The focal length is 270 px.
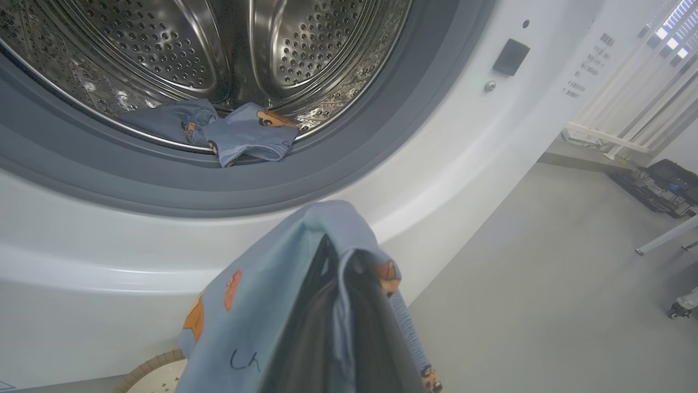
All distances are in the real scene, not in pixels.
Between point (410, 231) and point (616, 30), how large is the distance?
0.21 metres

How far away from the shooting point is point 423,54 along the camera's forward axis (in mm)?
191

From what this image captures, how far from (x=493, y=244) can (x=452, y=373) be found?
418 mm

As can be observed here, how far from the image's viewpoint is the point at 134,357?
0.28m

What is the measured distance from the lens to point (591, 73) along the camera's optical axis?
0.633 feet

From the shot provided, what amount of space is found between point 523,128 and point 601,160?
72.89 inches

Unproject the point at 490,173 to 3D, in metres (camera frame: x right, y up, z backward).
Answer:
(0.129, 0.014, -0.239)

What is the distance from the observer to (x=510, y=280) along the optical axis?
26.14 inches

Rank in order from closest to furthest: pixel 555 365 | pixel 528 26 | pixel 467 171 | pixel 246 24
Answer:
1. pixel 528 26
2. pixel 467 171
3. pixel 246 24
4. pixel 555 365

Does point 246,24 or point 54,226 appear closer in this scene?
point 54,226

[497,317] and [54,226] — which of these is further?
[497,317]

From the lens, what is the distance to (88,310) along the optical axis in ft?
0.68

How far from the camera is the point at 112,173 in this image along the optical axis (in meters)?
0.17

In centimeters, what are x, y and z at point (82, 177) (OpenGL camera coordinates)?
(-16.3, 0.7, -15.8)

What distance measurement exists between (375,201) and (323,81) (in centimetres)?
29.5

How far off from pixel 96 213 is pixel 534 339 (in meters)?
0.74

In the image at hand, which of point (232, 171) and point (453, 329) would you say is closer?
point (232, 171)

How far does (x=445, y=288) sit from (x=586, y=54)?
1.671 feet

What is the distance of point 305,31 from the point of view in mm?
404

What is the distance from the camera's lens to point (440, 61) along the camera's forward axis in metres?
0.18

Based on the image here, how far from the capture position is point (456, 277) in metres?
0.62

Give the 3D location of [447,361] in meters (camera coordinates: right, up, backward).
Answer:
(0.172, -0.297, -0.453)

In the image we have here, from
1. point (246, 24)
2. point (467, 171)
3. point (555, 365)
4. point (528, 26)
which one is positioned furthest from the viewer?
point (555, 365)
